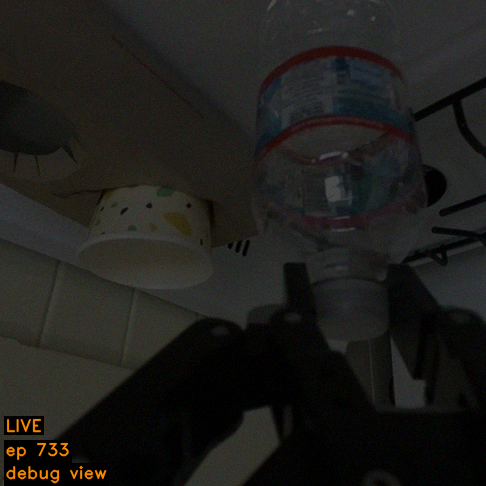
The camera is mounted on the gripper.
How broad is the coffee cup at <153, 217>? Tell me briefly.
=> 78 millimetres
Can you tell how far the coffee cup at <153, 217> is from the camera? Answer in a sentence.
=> The depth is 303 millimetres.
